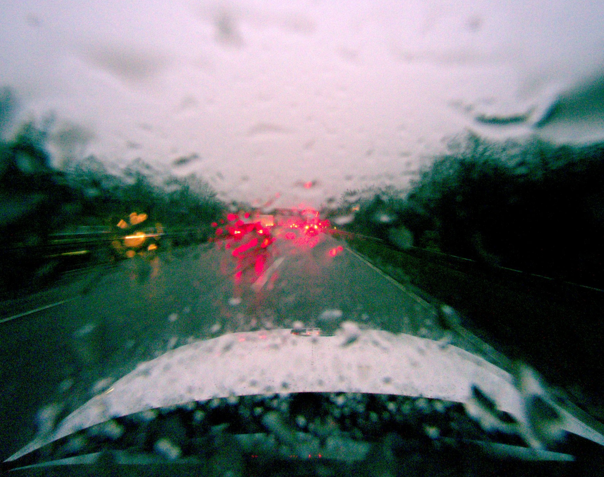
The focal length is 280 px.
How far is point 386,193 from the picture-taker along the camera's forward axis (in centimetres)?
2104

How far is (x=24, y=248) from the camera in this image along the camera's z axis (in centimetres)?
1061

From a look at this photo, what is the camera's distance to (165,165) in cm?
2163

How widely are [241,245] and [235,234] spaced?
65 cm

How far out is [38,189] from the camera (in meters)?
31.6

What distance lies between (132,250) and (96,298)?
10.9 meters

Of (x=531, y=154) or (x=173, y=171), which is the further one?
(x=173, y=171)

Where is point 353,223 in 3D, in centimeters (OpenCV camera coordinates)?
(410, -118, 2179)

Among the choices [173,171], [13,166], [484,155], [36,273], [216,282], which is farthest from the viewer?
[13,166]

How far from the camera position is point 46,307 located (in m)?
5.54

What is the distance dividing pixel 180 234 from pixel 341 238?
1287cm

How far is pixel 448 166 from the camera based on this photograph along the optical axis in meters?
27.6

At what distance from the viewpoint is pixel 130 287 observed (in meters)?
6.95

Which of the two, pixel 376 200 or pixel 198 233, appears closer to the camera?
pixel 376 200

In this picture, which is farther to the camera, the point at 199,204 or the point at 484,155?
the point at 199,204

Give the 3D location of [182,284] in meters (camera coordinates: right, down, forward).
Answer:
(-9.41, 3.55, 22.67)

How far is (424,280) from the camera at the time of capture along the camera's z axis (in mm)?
7034

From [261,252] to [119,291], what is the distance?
887 cm

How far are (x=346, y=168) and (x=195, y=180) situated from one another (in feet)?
39.6

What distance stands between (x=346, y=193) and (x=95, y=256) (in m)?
16.2

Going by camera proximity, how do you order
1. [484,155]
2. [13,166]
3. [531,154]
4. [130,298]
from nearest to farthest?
1. [130,298]
2. [531,154]
3. [484,155]
4. [13,166]

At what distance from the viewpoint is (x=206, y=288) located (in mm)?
6813

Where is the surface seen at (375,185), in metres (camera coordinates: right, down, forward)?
(5.70, -4.04, 21.16)
